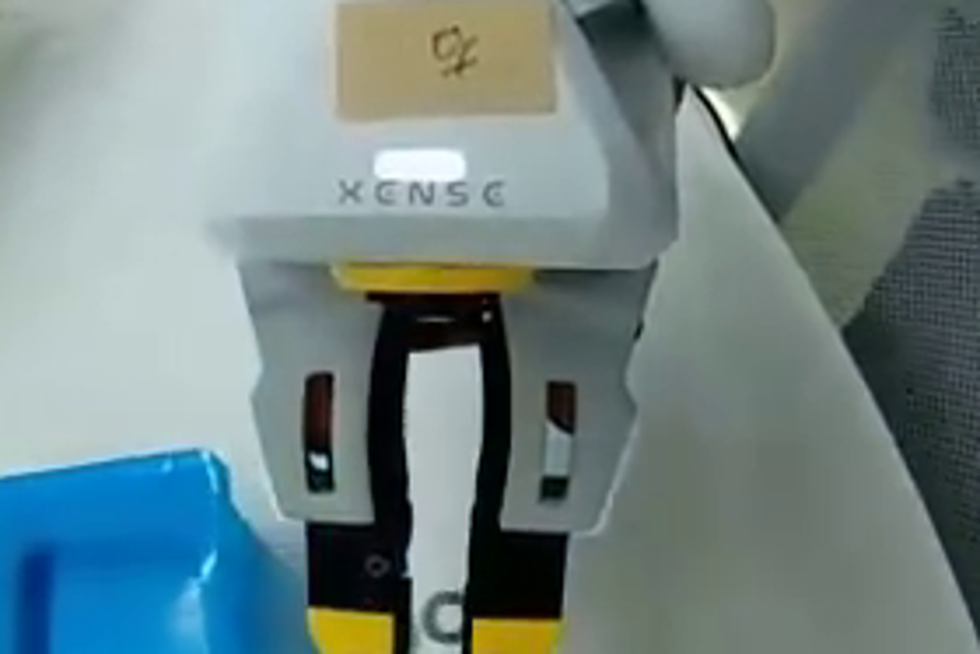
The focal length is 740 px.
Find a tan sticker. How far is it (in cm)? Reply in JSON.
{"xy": [474, 54], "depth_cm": 7.9}
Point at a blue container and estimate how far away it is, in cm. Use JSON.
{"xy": [110, 613], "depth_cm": 24.9}
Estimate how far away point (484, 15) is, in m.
0.08
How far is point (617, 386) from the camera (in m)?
0.15
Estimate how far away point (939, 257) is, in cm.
28.6
